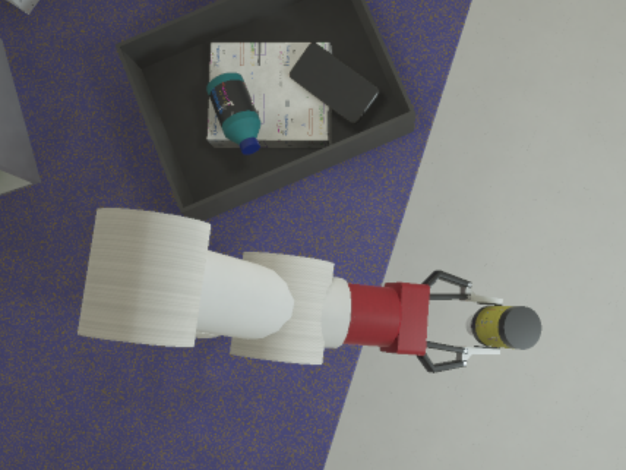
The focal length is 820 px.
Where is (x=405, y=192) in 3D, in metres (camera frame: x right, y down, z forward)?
(0.157, -0.072, 1.391)

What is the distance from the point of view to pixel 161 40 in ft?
4.52

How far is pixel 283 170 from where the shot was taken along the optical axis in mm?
1297

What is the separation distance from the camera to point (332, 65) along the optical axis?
1.34 meters

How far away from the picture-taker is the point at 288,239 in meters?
1.40

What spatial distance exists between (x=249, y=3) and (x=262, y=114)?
0.620ft

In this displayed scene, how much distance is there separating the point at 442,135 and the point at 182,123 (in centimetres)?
99.9

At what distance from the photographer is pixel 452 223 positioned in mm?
2217

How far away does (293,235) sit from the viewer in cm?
140.1

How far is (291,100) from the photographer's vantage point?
4.471ft

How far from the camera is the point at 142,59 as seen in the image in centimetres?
142.1

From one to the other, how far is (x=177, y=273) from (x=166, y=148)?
0.66 m

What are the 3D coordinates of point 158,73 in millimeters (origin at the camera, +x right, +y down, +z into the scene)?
(-271, -283, 1453)

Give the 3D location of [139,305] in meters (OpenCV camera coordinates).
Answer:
(-0.152, 0.061, 0.732)

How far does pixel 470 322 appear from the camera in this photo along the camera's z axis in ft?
3.56
